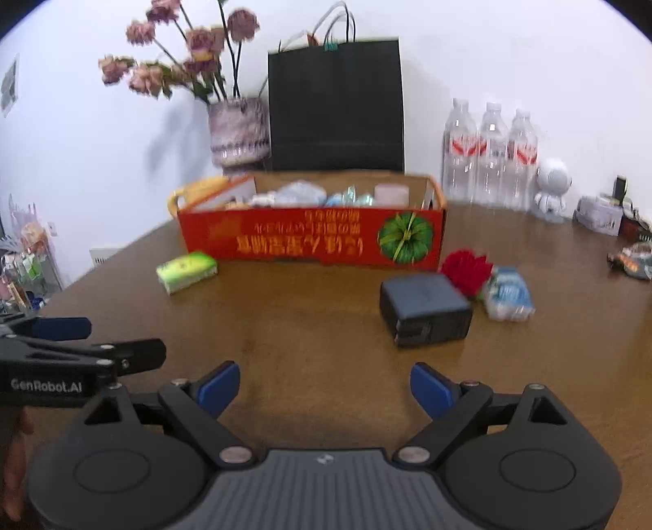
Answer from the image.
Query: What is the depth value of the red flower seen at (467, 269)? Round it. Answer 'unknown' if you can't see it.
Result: The red flower seen at (467, 269) is at a depth of 0.26m.
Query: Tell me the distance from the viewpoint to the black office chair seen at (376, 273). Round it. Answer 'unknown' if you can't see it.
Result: unknown
